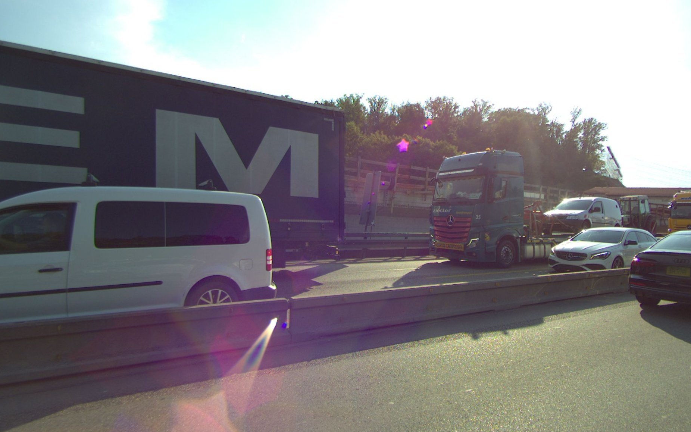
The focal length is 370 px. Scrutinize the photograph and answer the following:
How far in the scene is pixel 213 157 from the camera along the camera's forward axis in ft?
25.0

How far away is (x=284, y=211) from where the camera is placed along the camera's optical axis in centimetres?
545

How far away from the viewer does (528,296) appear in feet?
21.9

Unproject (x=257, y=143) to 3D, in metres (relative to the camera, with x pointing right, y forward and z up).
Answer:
(-1.92, 8.04, 1.51)

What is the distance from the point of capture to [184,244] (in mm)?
4592

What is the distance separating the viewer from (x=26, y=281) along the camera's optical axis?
382cm

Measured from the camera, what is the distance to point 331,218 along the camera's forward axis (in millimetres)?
9068

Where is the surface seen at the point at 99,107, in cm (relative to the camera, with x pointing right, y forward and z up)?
(-439, 667, 186)

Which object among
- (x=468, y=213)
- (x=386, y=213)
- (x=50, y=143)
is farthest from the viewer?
(x=386, y=213)

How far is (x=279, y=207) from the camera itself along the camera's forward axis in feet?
17.8

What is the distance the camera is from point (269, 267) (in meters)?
5.13

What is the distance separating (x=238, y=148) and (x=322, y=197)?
220cm

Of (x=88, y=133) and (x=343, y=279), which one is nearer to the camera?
(x=88, y=133)

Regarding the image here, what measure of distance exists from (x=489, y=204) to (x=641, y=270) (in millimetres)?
6086

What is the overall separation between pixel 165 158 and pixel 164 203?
3.02m

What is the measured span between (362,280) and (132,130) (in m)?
5.51

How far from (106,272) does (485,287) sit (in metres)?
5.53

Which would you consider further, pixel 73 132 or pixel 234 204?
pixel 73 132

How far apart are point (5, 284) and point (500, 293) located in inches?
264

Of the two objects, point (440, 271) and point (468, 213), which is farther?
point (468, 213)

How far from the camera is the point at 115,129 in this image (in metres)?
6.77

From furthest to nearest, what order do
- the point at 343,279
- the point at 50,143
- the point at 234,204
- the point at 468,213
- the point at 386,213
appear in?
the point at 386,213 > the point at 468,213 > the point at 343,279 > the point at 50,143 > the point at 234,204

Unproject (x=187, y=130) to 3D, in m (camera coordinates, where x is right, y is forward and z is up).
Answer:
(-3.12, 7.32, 1.63)
